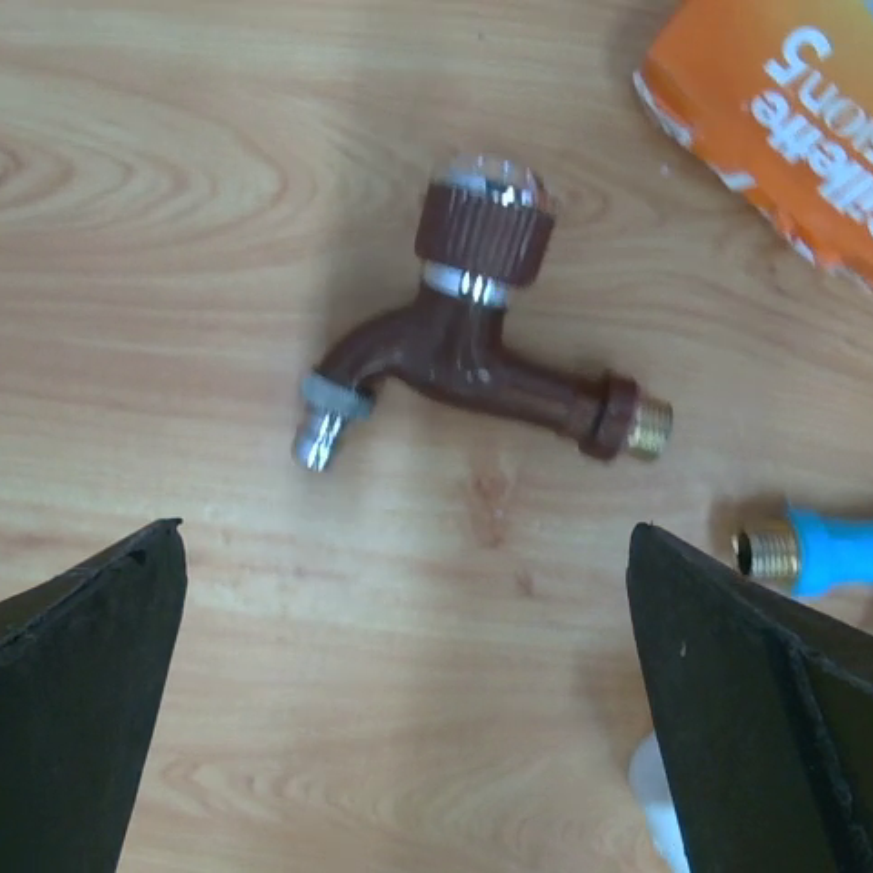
If this photo were printed as a transparency, would the orange box seen at x=861, y=108 appear on the right or left when viewed face-up?
[A] left [B] right
Answer: B
Where would you grab the orange box seen at x=861, y=108, its left or right side, to pull it in toward the middle of the image?
[A] right [B] left
Answer: B
